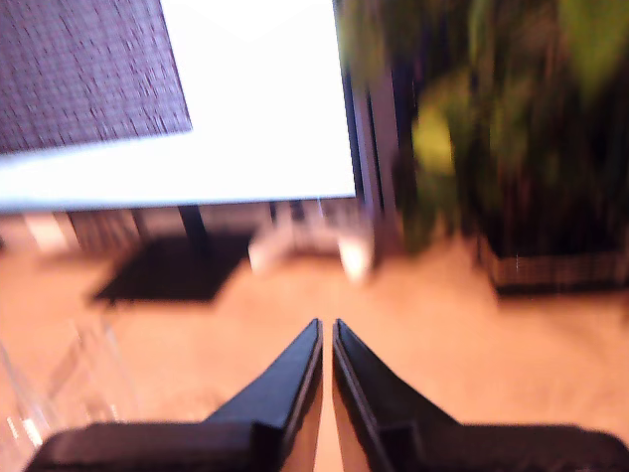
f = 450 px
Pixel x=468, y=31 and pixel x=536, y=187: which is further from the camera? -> pixel x=536, y=187
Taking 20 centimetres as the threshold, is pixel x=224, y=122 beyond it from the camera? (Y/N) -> Y
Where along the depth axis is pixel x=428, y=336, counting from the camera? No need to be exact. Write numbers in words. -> forty centimetres
